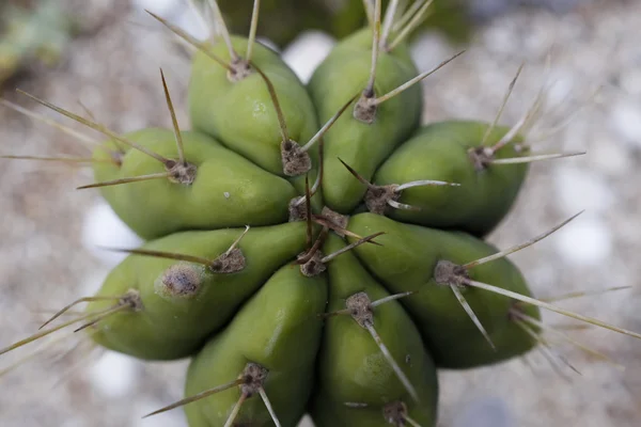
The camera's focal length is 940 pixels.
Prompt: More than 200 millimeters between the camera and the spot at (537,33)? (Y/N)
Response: Y.

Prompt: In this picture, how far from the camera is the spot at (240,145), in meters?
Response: Around 0.220 meters.

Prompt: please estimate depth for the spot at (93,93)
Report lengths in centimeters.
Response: Around 43.0 centimeters.

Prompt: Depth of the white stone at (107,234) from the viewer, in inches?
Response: Around 14.6 inches.

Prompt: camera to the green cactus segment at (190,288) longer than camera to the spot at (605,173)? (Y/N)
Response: N.

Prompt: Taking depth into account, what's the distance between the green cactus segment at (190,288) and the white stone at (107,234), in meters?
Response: Around 0.174 meters.

